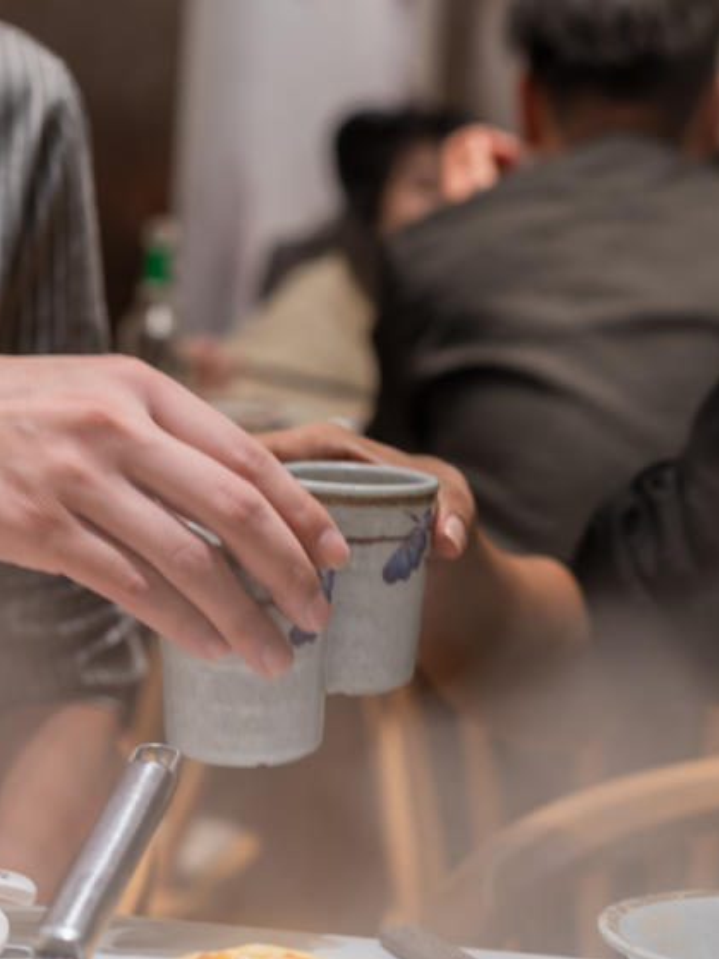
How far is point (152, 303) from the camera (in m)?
2.737
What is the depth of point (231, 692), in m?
0.816
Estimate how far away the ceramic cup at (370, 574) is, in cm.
85.2
